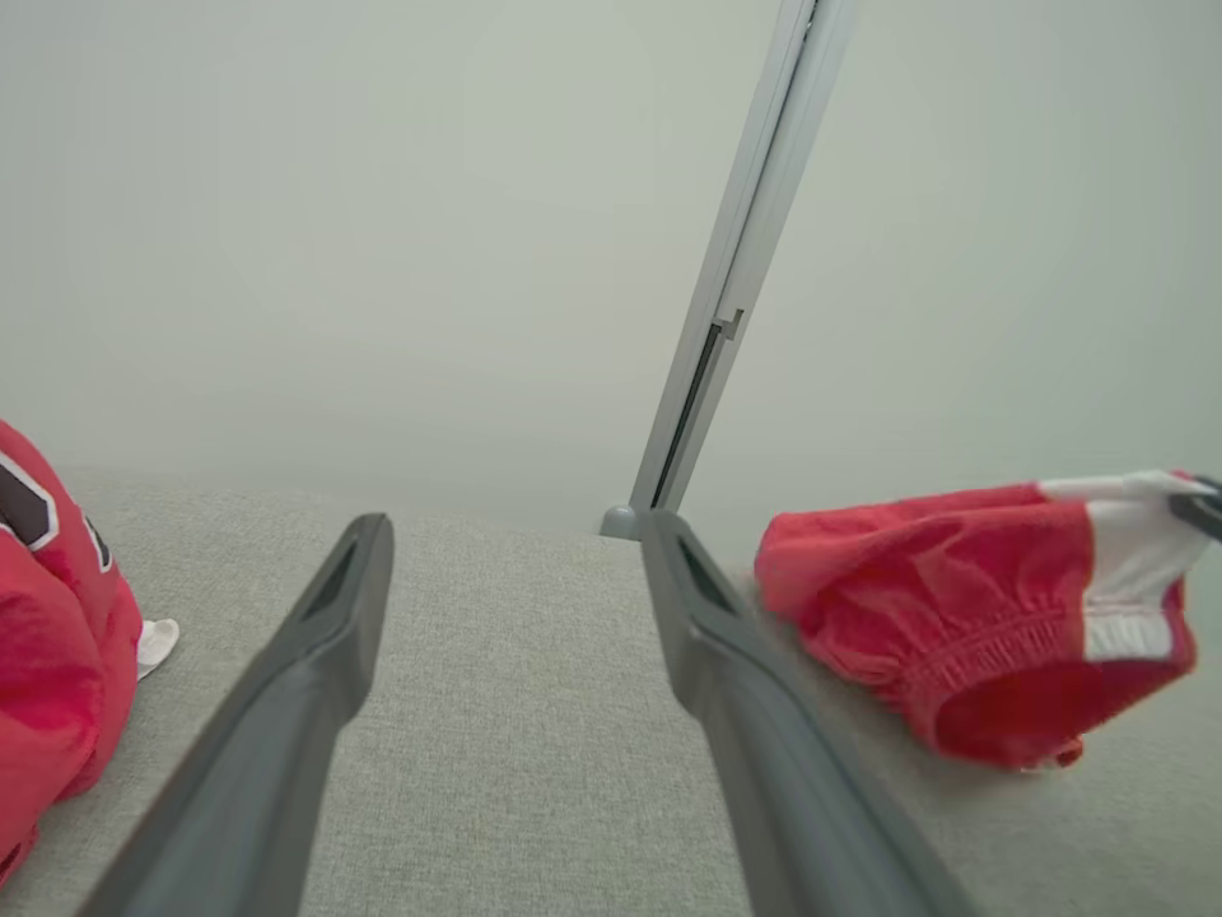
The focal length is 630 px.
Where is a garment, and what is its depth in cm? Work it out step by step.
Pixel: (965, 610)
Edges: (804, 648), (1184, 610)
Size in pixels = sqrt((1184 - 804)^2 + (648 - 610)^2) = 382 px
Physical size ≈ 15.8 cm
Depth = focal length * physical size / size in pixels = 630 * 15.8 / 382 = 26.1 cm
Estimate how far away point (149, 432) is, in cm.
71.3
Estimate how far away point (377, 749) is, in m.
0.245
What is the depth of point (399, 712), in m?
0.264
